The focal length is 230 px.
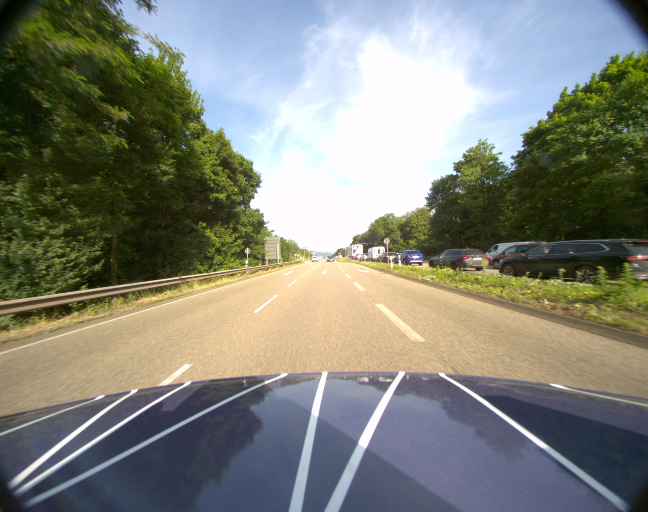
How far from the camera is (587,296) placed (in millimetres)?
5669

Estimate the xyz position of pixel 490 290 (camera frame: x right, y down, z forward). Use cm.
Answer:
(578, 112, 797)

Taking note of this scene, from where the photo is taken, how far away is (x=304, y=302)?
8.36 meters

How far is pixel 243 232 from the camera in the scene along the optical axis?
2261cm

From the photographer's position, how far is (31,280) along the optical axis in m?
6.58

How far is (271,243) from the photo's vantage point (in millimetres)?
36357

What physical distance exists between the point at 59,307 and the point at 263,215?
1832 cm

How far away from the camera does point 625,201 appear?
14512 millimetres

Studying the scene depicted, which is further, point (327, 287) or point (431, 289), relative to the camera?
point (327, 287)

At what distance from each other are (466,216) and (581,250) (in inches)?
1285

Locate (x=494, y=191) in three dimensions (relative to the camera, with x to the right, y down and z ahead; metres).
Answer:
(23.02, -9.04, 30.92)

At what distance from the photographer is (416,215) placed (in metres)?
68.4

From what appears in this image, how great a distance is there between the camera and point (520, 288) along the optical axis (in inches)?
287

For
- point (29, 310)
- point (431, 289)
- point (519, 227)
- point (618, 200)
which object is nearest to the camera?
point (29, 310)

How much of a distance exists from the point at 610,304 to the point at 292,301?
27.1 ft

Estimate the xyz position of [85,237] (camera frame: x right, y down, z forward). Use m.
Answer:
(-8.54, -0.74, 8.11)

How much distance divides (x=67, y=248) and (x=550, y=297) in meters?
14.8

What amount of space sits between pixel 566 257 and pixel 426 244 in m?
43.5

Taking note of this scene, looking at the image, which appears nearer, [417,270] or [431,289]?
[431,289]

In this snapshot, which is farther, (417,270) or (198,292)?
(417,270)

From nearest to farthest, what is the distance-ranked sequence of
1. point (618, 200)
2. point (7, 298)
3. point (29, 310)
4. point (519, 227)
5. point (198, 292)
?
point (29, 310) → point (7, 298) → point (198, 292) → point (618, 200) → point (519, 227)

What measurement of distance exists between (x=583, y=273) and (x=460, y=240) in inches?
1305

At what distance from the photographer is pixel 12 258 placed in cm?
647
